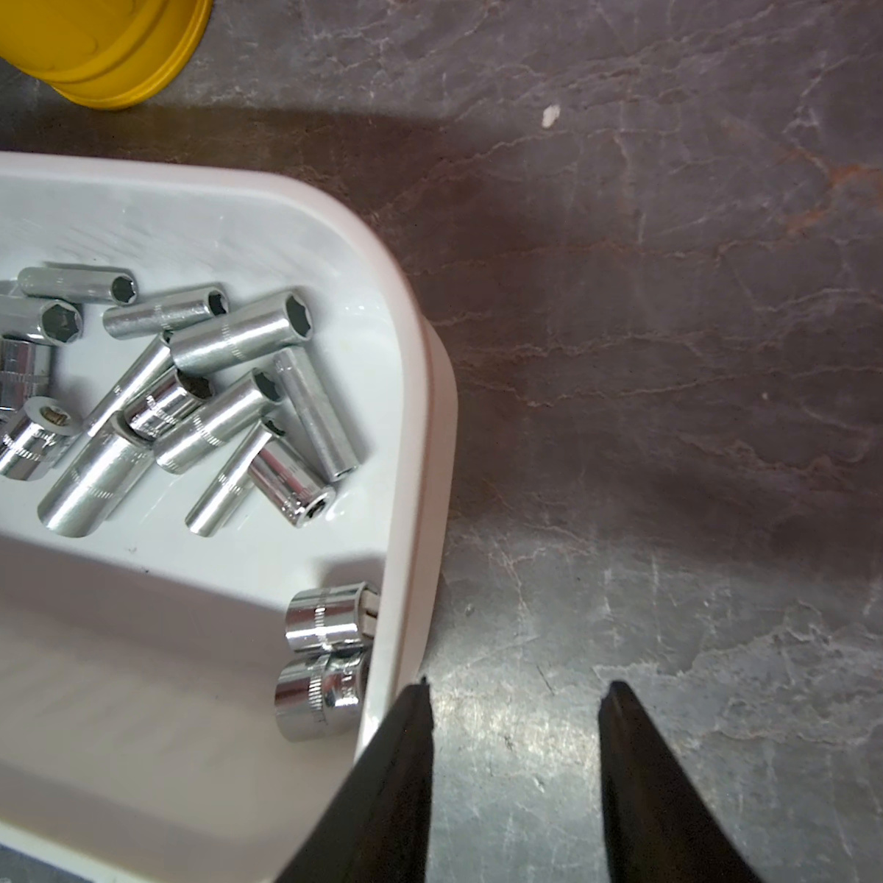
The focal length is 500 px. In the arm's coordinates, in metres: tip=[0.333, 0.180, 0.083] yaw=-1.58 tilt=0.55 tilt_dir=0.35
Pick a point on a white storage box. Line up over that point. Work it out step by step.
White storage box: pixel (43, 678)
Going straight down, the gripper lands at: (557, 609)
Gap right in the picture ≈ -0.183 m
Gap up in the picture ≈ -0.029 m
Picture right, in the arm's axes = (cos(yaw), sin(yaw)) = (cos(-1.58), sin(-1.58)) = (-0.009, -1.000)
Picture up, in the arm's axes = (-sin(yaw), cos(yaw)) = (1.000, -0.009)
Move = gap right × picture right + gap up × picture up = -0.183 × (-0.009, -1.000) + (-0.029) × (1.000, -0.009) = (-0.027, 0.183) m
Target = tip + move = (0.333, 0.180) + (-0.027, 0.183) = (0.306, 0.363) m
Distance to move = √((-0.027)² + 0.183²) = 0.185 m
Lined up to begin with (within 0.02 m)? 0.185 ≥ 0.02, so no
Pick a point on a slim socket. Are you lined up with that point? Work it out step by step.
Slim socket: pixel (225, 341)
Going straight down, the gripper lands at: (557, 609)
Gap right in the picture ≈ -0.119 m
Gap up in the picture ≈ 0.085 m
Picture right, in the arm's axes = (cos(yaw), sin(yaw)) = (cos(-1.58), sin(-1.58)) = (-0.009, -1.000)
Picture up, in the arm's axes = (-sin(yaw), cos(yaw)) = (1.000, -0.009)
Move = gap right × picture right + gap up × picture up = -0.119 × (-0.009, -1.000) + 0.085 × (1.000, -0.009) = (0.086, 0.118) m
Target = tip + move = (0.333, 0.180) + (0.086, 0.118) = (0.419, 0.298) m
Distance to move = √(0.086² + 0.118²) = 0.146 m
Lined up (within 0.02 m)? 0.146 ≥ 0.02, so no
